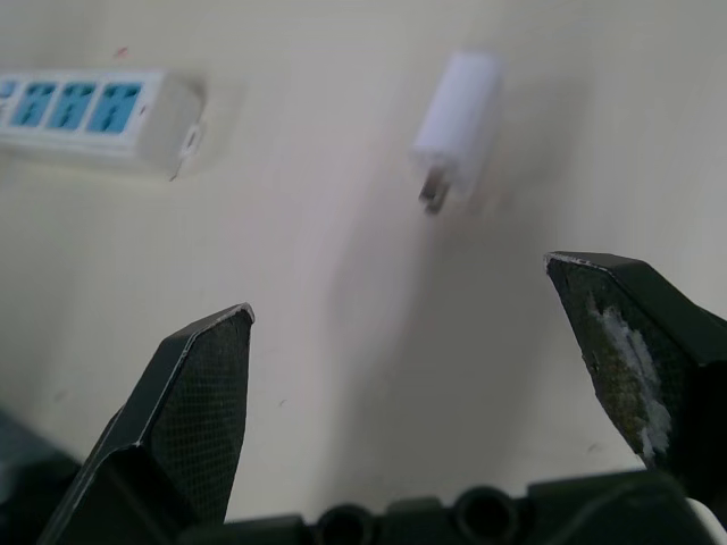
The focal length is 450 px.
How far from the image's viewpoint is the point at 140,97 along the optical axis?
25.1 cm

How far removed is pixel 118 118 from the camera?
25.1cm

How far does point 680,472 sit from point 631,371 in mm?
15

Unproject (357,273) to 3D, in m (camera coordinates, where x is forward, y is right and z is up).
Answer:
(0.210, 0.000, 0.000)

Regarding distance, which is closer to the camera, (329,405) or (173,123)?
(329,405)

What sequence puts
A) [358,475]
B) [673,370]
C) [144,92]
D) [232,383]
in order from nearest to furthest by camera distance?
1. [673,370]
2. [232,383]
3. [358,475]
4. [144,92]

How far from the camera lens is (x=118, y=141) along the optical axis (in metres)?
0.246

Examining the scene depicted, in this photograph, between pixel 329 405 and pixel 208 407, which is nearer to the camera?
pixel 208 407

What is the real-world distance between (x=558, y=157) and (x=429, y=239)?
66mm

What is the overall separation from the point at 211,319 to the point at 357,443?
11.8cm

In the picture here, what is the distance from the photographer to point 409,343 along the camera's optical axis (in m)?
0.193

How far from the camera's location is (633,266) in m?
0.076

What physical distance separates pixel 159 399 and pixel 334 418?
0.136 metres

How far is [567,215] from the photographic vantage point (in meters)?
0.185

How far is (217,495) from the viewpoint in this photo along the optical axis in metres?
0.073

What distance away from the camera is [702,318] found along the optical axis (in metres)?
0.063

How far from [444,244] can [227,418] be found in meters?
0.138

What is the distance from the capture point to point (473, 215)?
0.650ft

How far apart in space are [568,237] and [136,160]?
22.4 centimetres

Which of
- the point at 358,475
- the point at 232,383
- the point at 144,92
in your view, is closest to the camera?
the point at 232,383

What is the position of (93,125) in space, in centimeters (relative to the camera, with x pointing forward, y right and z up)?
(25.7, -15.3, 8.5)

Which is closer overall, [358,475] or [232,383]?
[232,383]

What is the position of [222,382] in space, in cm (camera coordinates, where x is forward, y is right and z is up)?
(8.3, -2.5, -2.0)
